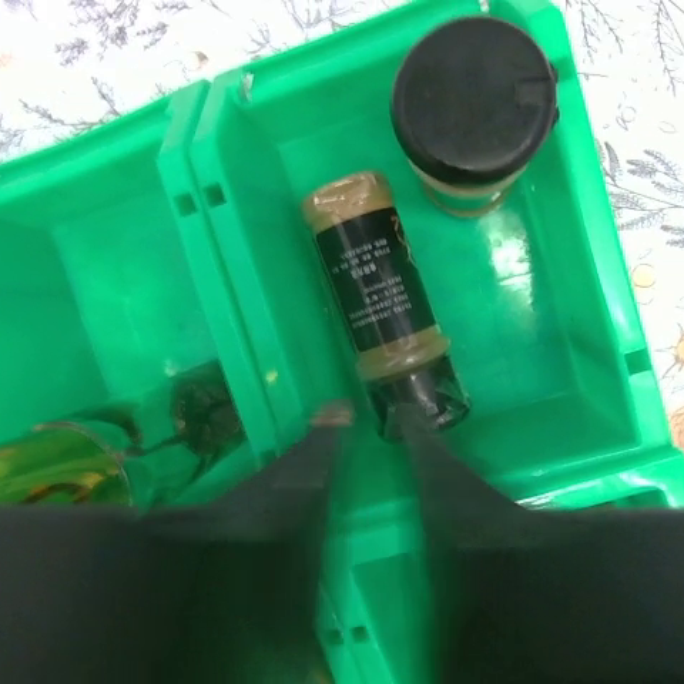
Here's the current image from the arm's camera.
Along the line the hand is pointing, how far ahead of the fingertips does the black-capped spice jar @ (352, 217) lie?
9.2cm
